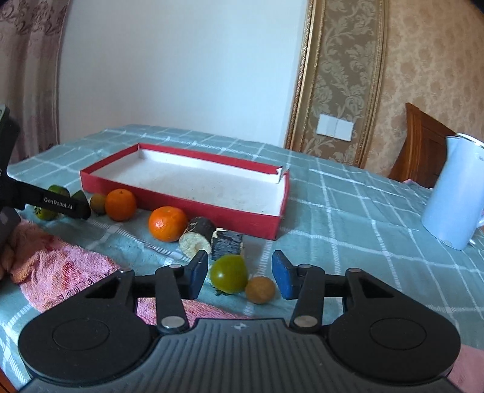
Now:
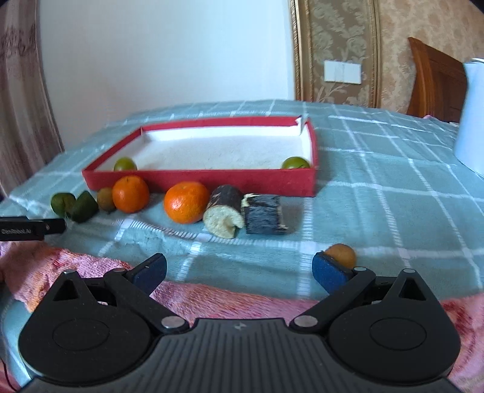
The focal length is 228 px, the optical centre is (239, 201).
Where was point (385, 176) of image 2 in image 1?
[343, 232]
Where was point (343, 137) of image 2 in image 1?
[316, 192]
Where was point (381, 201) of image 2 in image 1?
[333, 253]
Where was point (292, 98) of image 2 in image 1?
[282, 144]
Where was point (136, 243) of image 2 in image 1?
[119, 247]
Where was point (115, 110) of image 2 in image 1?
[116, 116]
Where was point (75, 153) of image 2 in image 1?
[73, 149]
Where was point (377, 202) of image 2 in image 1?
[329, 254]
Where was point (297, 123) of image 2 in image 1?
[277, 172]
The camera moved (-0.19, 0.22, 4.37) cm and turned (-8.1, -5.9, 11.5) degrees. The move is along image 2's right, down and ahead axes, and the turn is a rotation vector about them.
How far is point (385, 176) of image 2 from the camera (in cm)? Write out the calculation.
Match in image 1: (343, 232)
Lens distortion: too large to triangulate
Depth by eye ~ 25.9 cm
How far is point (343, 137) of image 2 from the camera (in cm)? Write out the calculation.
Match in image 1: (316, 192)
Lens distortion: too large to triangulate
Depth by eye ~ 37.1 cm
